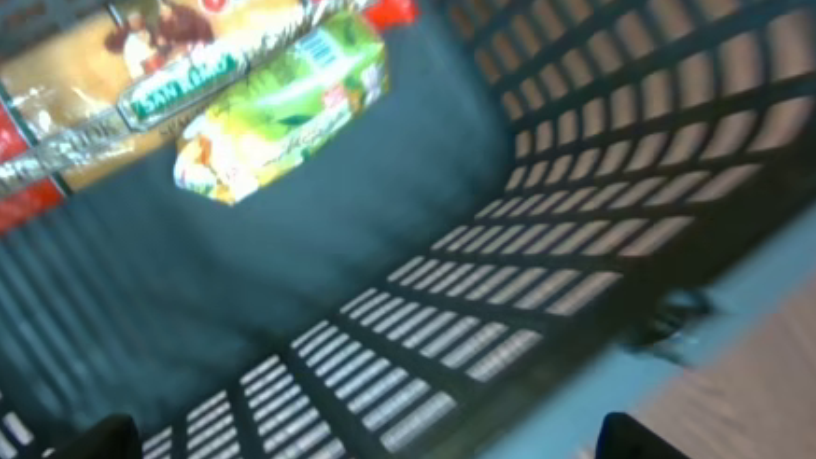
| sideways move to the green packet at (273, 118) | left by 0.05m |
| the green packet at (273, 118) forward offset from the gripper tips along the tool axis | 0.27m |
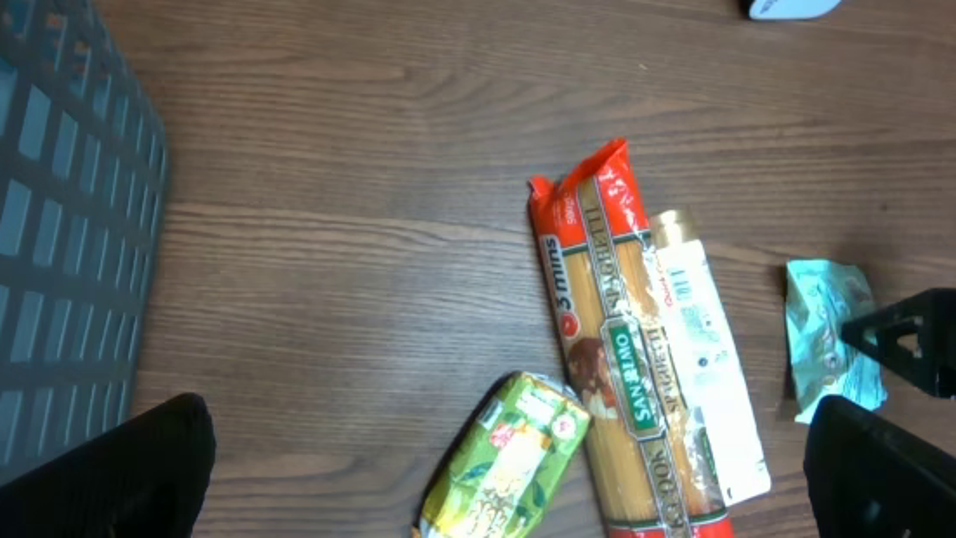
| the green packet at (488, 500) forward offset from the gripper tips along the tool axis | 0.17m |
